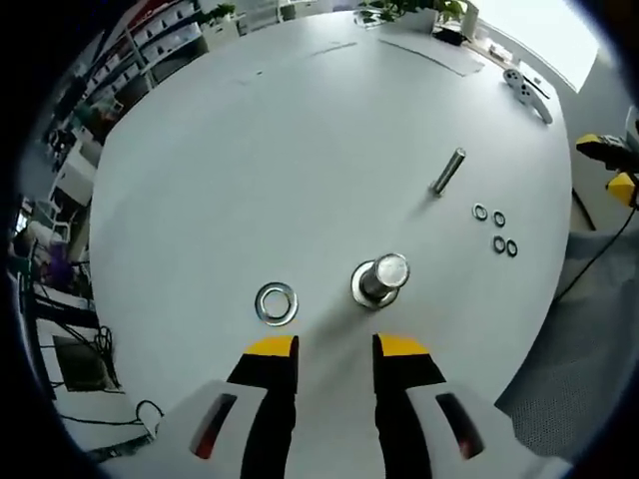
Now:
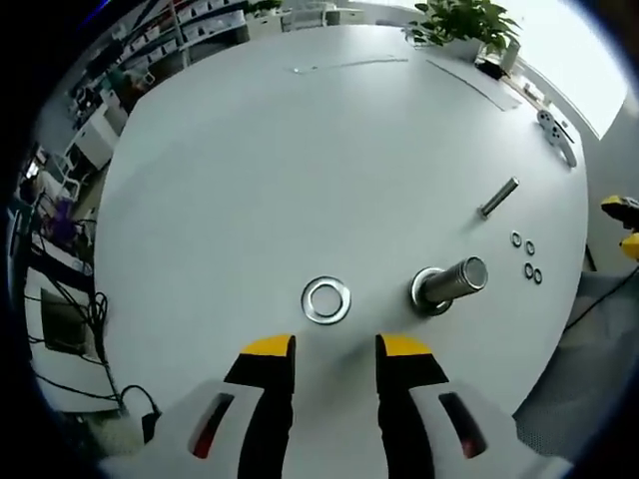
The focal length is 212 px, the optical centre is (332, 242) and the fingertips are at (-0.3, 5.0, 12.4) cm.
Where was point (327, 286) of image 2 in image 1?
[275, 291]
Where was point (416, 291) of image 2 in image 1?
[357, 288]
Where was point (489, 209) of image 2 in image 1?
[441, 185]
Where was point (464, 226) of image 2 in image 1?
[415, 207]
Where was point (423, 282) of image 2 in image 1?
[363, 277]
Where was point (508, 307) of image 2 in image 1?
[477, 287]
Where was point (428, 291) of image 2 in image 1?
[366, 287]
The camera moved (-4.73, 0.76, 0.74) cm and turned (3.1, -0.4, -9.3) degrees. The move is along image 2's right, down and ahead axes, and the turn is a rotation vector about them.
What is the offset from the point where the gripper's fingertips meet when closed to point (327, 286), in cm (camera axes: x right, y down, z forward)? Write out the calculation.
Match in image 1: (275, 291)
Lens distortion: small
With the camera's turn undone = (275, 291) rotated by (-3.1, 0.4, 9.3) degrees = (268, 293)
Disparity in x = 268 - 327 = -59 px
Pixels from centre = 268 - 332 = -64 px
Depth = (focal length * move right - pixels from centre * move ahead) / disparity = (212 * (-4.73) - (-64) * 0.74) / (-59) = (-1002.76 - (-47.36)) / (-59) = -955.4 / (-59) = 16.2 cm
Right of the camera = (x - centre x) * depth / focal length = (327 - 332) * 16.2 / 212 = -0.4 cm
Down from the camera = (y - centre y) * depth / focal length = (286 - 242) * 16.2 / 212 = 3.4 cm
Offset = (right, down, depth) - fingertips = (-0.4, 3.4, 16.2) - (-0.3, 5.0, 12.4) = (-0.1, -1.6, 3.8) cm
Between the fingers? no
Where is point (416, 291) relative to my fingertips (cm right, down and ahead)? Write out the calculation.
Match in image 1: (357, 288)
Lens distortion: too large to triangulate
Depth by eye ~ 14.1 cm
Right of the camera ~ 6.1 cm
Down from the camera ~ 3.6 cm
Offset = (right, down, depth) - fingertips = (6.1, 3.6, 14.1) - (-0.3, 5.0, 12.4) = (6.4, -1.4, 1.7) cm
Between the fingers? no
